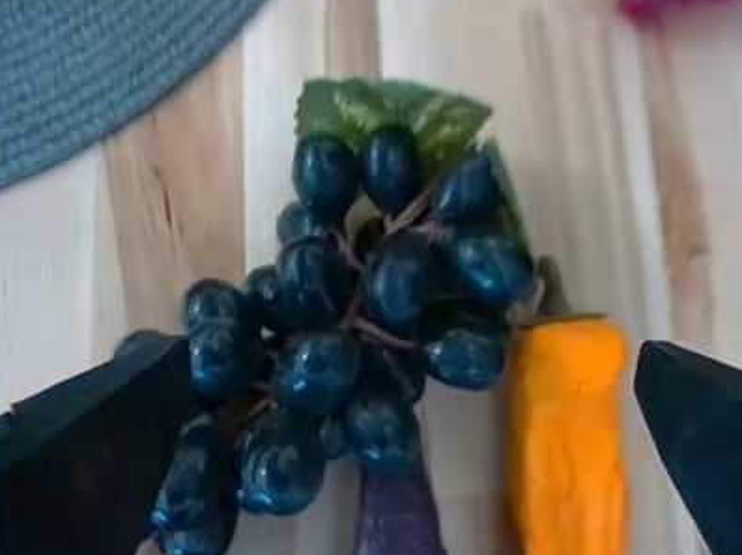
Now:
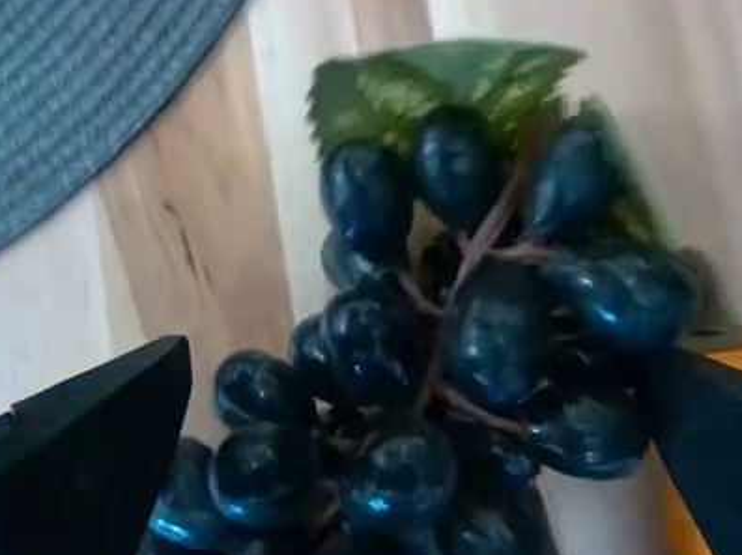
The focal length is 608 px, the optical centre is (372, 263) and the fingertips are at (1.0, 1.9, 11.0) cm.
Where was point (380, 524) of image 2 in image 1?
[299, 398]
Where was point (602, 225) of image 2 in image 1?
[486, 219]
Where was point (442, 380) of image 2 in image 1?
[358, 315]
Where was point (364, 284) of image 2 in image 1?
[311, 237]
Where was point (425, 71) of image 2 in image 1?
[382, 100]
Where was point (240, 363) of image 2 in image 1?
[207, 286]
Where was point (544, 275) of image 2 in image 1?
[440, 246]
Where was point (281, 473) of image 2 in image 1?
[233, 354]
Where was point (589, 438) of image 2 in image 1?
[461, 356]
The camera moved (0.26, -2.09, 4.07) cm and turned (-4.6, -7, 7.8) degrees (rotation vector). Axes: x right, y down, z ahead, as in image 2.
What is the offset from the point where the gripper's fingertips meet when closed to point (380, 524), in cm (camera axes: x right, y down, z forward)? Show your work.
Same point in image 1: (299, 398)
Lens distortion: small
Without the rotation = (299, 398) rotated by (4.6, 7, -7.8) degrees = (389, 351)
Disparity in y = 351 − 524 = -173 px
Pixels from centre = 351 − 263 = 88 px
Depth = (focal length × move down − pixels from centre × move ahead) / disparity = (608 × (-2.09) − 88 × 4.07) / (-173) = (-1270.72 − 358.16) / (-173) = -1628.88 / (-173) = 9.4 cm
Right of the camera = (x − centre x) × depth / focal length = (380 − 372) × 9.4 / 608 = 0.1 cm
Down from the camera = (y − centre y) × depth / focal length = (524 − 263) × 9.4 / 608 = 4.0 cm
Offset = (right, down, depth) − fingertips = (0.1, 4.0, 9.4) − (1.0, 1.9, 11.0) = (-0.9, 2.1, -1.6) cm
Would the fingertips close on that exact spot? maybe
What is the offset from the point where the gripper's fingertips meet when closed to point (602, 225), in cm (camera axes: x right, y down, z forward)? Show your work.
Same point in image 1: (486, 219)
Lens distortion: small
Without the rotation = (486, 219) rotated by (4.6, 7, -7.8) degrees = (556, 147)
Disparity in y = 147 − 225 = -78 px
Pixels from centre = 147 − 263 = -116 px
Depth = (focal length × move down − pixels from centre × move ahead) / disparity = (608 × (-2.09) − (-116) × 4.07) / (-78) = (-1270.72 − (-472.12)) / (-78) = -798.6 / (-78) = 10.2 cm
Right of the camera = (x − centre x) × depth / focal length = (602 − 372) × 10.2 / 608 = 3.9 cm
Down from the camera = (y − centre y) × depth / focal length = (225 − 263) × 10.2 / 608 = -0.6 cm
Offset = (right, down, depth) − fingertips = (3.9, -0.6, 10.2) − (1.0, 1.9, 11.0) = (2.9, -2.5, -0.8) cm
Would the fingertips close on that exact spot? no
